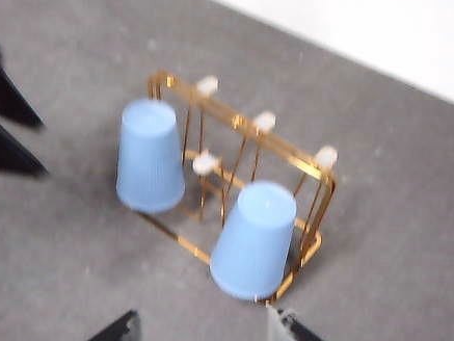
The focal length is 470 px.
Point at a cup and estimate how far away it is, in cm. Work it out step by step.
Pixel: (151, 181)
Endpoints: (150, 99), (150, 212)
Size in the image = 212 − 99 = 113 px
Real size ≈ 12.8 cm
Distance = focal length × real size ÷ size in the image = 470 × 12.8 ÷ 113 = 53.2 cm
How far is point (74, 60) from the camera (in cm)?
74.9
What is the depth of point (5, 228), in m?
0.56
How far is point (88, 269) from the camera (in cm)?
53.9
